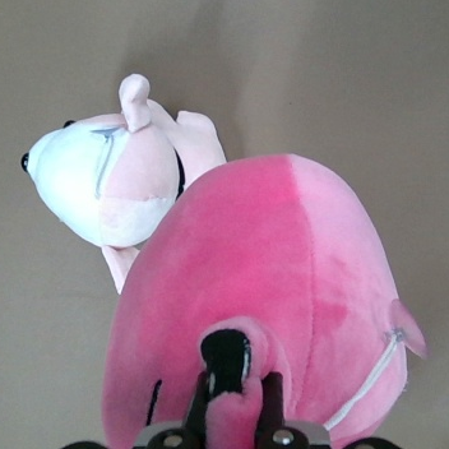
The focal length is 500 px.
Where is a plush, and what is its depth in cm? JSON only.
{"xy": [267, 254], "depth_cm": 17.7}
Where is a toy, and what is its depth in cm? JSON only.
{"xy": [109, 172], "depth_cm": 34.7}
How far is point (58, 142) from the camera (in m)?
0.357
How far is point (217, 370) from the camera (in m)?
0.133
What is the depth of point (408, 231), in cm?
55.4
